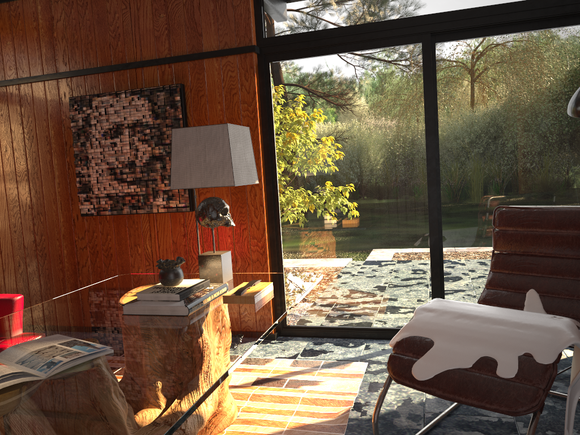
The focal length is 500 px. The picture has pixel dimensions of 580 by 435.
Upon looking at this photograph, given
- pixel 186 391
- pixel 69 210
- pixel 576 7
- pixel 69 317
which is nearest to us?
pixel 186 391

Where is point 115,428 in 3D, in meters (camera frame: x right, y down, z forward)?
(-0.36, 0.44, 1.04)

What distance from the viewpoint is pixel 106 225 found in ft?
12.2

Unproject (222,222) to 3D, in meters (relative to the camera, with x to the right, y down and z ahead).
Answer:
(-0.31, 0.02, 2.35)

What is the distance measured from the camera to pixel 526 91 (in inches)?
117

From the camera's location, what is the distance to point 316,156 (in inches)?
131

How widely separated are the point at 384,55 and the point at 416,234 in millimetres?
1138

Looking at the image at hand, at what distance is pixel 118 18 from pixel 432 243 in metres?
2.64

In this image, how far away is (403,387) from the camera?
258 centimetres

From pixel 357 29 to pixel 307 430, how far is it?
2342 mm

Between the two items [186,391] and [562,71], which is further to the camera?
[562,71]

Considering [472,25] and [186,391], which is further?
[472,25]

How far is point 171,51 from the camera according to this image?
11.3 feet

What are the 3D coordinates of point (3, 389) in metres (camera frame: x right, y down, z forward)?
(-0.73, 0.44, 1.28)

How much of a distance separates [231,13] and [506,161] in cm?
199

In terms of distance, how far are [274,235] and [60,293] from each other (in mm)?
1805

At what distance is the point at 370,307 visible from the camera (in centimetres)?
333

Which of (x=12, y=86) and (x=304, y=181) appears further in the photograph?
(x=12, y=86)

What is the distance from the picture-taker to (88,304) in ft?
6.98

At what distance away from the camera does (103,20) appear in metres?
3.56

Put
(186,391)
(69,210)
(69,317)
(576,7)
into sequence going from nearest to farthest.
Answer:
(186,391), (69,317), (576,7), (69,210)

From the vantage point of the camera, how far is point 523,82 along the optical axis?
2.98m

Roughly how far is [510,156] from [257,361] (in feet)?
6.48
